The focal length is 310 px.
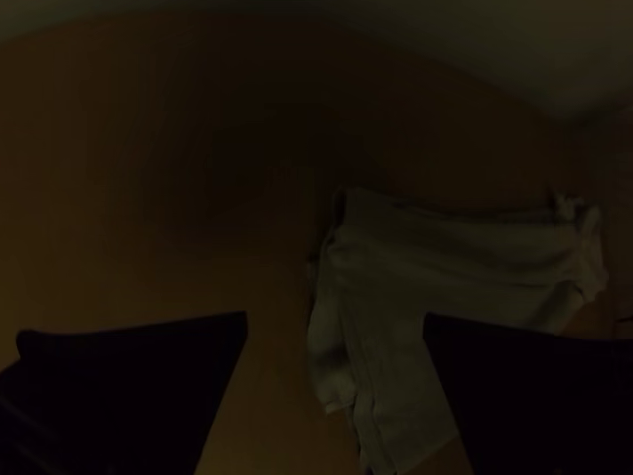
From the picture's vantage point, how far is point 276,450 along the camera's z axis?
0.506ft

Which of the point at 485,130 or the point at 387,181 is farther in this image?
the point at 485,130

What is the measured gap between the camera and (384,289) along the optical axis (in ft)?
0.67

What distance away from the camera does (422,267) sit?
0.729 ft

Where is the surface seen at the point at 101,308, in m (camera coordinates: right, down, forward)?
(-0.120, 0.038, 0.137)

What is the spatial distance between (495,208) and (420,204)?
12.4 cm

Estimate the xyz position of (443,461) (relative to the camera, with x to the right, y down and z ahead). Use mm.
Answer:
(105, 193, 195)

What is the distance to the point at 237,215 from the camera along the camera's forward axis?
0.18 meters

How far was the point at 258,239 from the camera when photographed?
0.18 metres

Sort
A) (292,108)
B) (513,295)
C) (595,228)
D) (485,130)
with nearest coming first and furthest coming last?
(292,108)
(513,295)
(485,130)
(595,228)

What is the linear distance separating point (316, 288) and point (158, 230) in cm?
10.2

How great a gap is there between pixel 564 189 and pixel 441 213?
43.2cm

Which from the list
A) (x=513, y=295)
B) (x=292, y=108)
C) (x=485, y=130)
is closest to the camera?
(x=292, y=108)

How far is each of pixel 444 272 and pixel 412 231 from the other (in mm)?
44

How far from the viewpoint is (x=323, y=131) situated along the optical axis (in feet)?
0.75

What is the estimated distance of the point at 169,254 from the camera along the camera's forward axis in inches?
6.33

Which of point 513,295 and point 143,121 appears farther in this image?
point 513,295

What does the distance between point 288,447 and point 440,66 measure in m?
0.45

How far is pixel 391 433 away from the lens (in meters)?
0.18

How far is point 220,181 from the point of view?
0.18 meters

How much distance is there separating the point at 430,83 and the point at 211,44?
25.1cm

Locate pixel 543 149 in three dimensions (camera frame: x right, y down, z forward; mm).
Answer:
(426, -169, 448)
